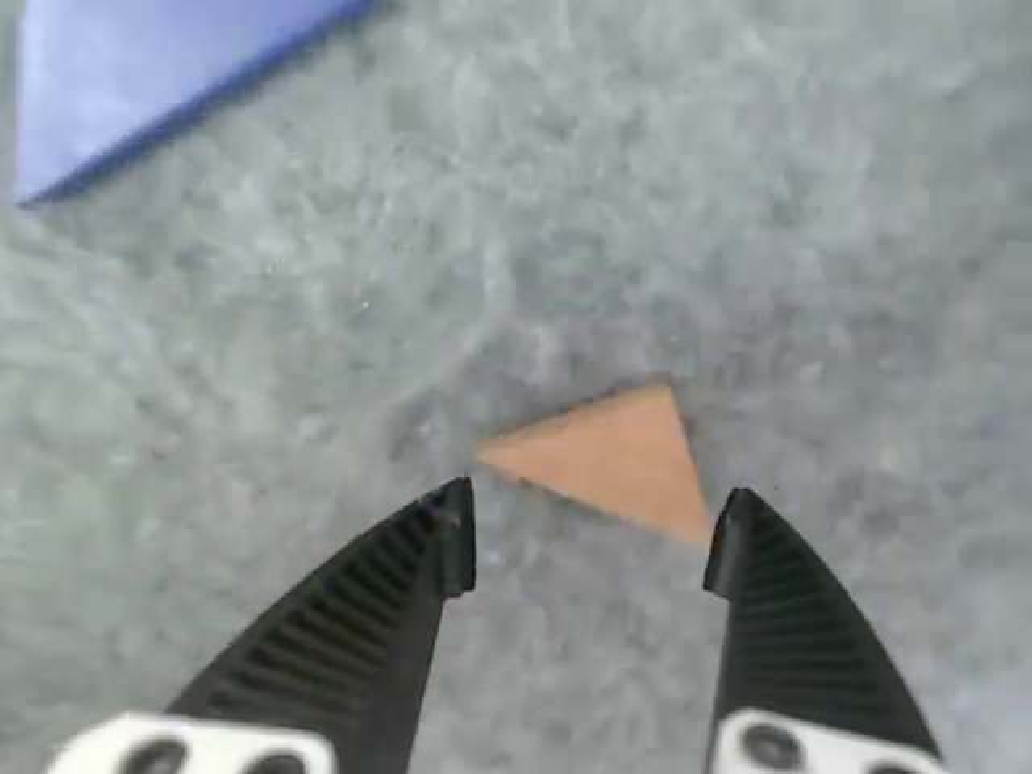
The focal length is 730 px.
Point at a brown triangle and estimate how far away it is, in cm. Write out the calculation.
Position in the image: (621, 453)
Edges: (589, 506), (630, 392)
Apparent size = √((630 - 589)² + (506 - 392)²) = 121 px
Actual size ≈ 2.2 cm
Depth = focal length · actual size / apparent size = 730 · 2.2 / 121 = 13.3 cm
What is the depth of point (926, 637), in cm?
15.8
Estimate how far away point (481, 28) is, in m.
0.11
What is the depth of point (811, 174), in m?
0.12
